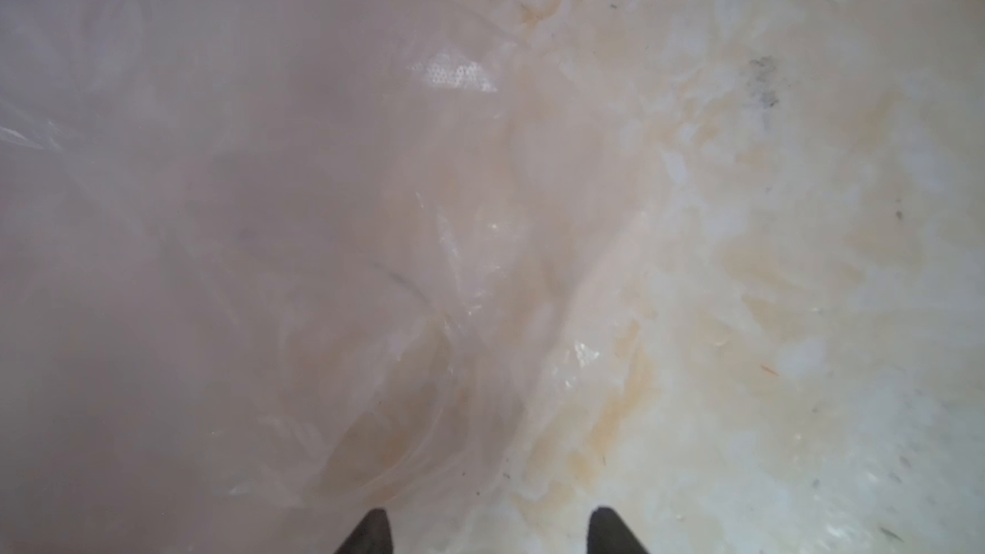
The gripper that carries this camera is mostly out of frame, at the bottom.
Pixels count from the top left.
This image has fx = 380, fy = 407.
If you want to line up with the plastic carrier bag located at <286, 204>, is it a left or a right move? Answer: left
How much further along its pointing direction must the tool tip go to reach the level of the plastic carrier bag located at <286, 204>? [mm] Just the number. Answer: 119
